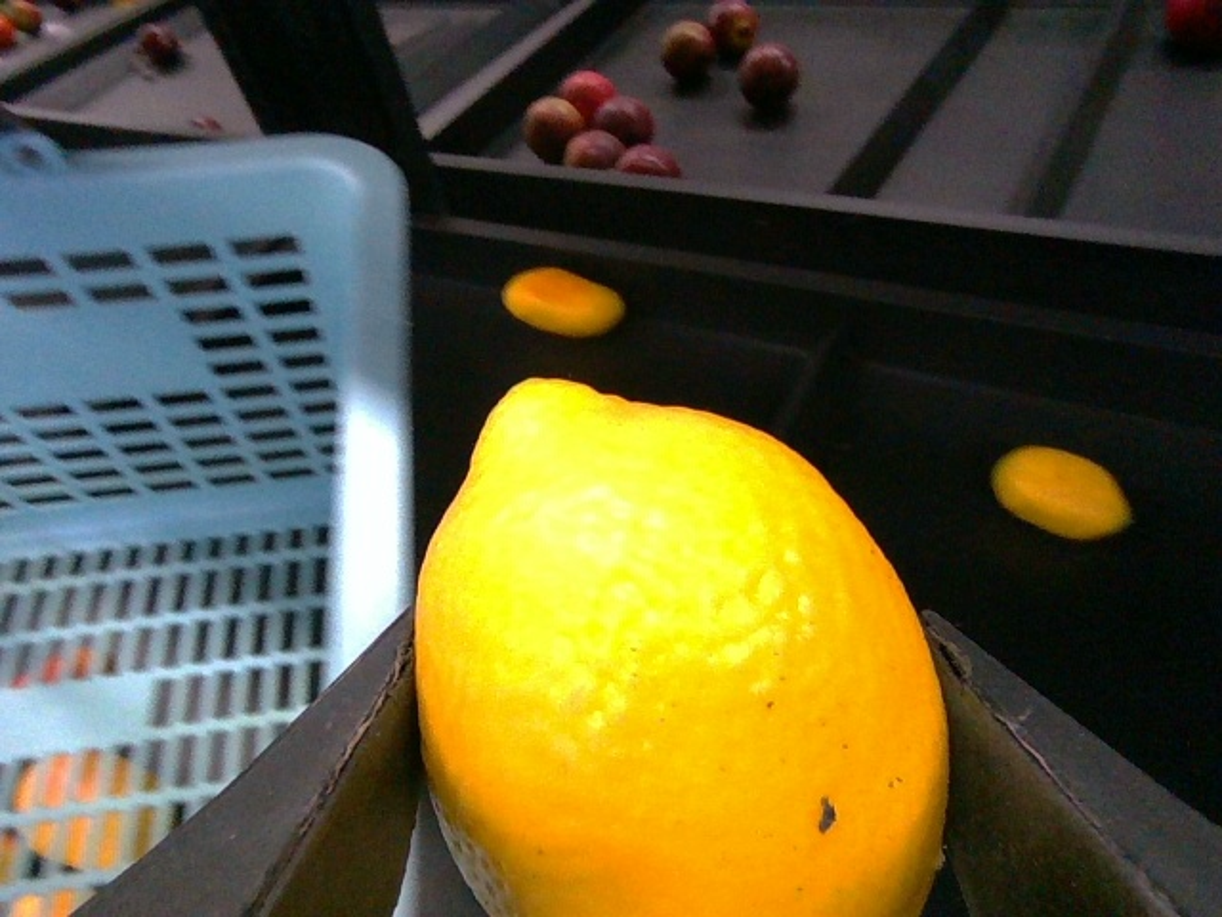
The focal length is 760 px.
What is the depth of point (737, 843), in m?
0.07
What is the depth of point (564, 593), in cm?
7.3
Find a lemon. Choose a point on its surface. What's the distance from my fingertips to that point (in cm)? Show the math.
Where the fingertips would meet: at (671, 638), depth ≈ 10.0 cm
Lemon: at (676, 667), depth ≈ 7.0 cm
Ahead = object depth − fingertip depth = 7.0 − 10.0 = -3.0 cm
Right of the fingertips ≈ -0.2 cm
Down from the fingertips ≈ -0.4 cm
Straight-line distance = √(ahead² + right² + down²) = √((-3.0)² + (-0.2)² + (-0.4)²) = 3.0 cm
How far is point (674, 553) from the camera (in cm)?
7.3
